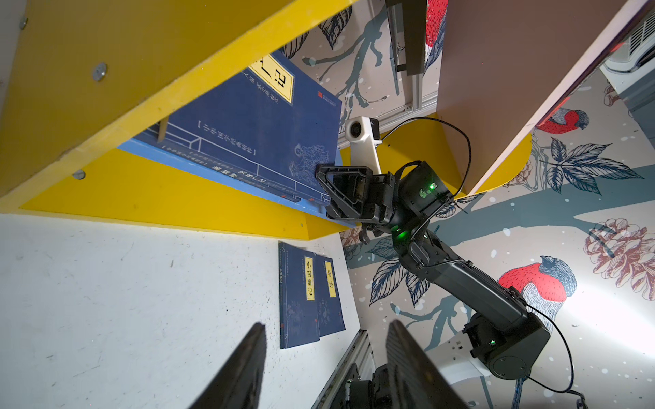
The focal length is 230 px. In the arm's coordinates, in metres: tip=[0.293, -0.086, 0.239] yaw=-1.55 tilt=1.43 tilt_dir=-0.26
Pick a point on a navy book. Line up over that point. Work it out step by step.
Navy book: pixel (299, 316)
Spot straight below the gripper: (37, 388)
Gap right in the picture ~ 0.328 m
Gap up in the picture ~ 0.151 m
Picture right, in the arm's axes = (cos(yaw), sin(yaw)) = (cos(-1.55), sin(-1.55)) = (0.021, -1.000)
Picture up, in the arm's axes = (-sin(yaw), cos(yaw)) = (1.000, 0.021)
Move = gap right * picture right + gap up * picture up = 0.328 * (0.021, -1.000) + 0.151 * (1.000, 0.021) = (0.158, -0.325) m
Target = tip + move = (0.293, -0.086) + (0.158, -0.325) = (0.451, -0.411) m
Length of the move = sqrt(0.158**2 + (-0.325)**2) = 0.361 m
Lined up to begin with (within 0.02 m)? 0.361 >= 0.02, so no
